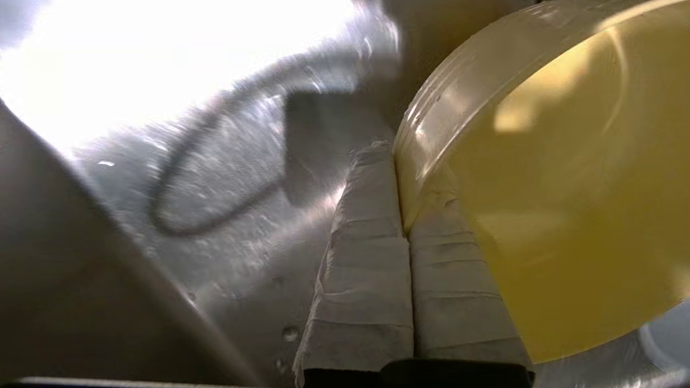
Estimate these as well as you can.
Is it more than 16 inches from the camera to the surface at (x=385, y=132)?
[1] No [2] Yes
[1]

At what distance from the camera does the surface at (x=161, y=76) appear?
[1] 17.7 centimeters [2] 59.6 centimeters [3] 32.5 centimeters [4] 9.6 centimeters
[1]

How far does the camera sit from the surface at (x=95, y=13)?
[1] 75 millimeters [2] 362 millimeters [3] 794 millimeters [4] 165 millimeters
[4]

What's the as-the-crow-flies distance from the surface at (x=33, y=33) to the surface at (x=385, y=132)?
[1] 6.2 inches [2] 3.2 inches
[1]

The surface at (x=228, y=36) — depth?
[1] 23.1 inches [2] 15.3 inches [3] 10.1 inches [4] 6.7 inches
[4]

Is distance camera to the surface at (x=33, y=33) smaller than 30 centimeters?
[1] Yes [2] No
[1]

